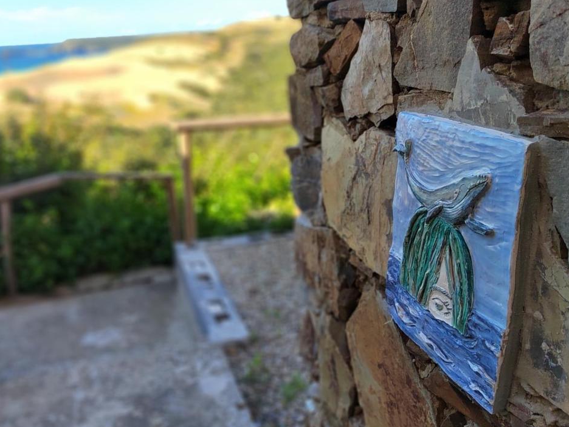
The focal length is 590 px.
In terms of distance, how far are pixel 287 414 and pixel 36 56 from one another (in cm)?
557

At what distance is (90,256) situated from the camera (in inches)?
212

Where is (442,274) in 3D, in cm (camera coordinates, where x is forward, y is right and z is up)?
(92, 24, -9)

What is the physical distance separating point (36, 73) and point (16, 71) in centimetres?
50

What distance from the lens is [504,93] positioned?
2.61 ft

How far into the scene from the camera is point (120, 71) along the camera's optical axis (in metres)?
10.3

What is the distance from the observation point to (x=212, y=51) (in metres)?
11.4

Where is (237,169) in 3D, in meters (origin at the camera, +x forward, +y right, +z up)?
(6.43, -0.51, 0.48)

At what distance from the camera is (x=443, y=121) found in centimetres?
89

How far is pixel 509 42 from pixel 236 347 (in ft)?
9.19

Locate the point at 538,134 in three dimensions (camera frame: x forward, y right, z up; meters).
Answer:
(0.73, 0.31, 0.09)

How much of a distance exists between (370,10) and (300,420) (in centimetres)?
204

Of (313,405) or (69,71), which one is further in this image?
(69,71)

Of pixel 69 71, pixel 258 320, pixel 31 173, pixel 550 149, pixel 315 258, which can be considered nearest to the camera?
pixel 550 149

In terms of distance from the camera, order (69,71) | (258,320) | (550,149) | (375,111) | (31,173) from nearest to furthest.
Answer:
(550,149), (375,111), (258,320), (31,173), (69,71)

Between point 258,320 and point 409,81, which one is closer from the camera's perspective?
point 409,81

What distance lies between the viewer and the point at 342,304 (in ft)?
4.70

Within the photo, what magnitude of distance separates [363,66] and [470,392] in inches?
25.0

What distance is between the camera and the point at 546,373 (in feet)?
2.50

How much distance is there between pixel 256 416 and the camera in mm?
2707

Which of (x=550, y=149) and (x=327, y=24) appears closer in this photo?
(x=550, y=149)

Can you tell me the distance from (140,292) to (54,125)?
2232mm

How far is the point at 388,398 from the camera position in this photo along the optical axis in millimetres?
1218
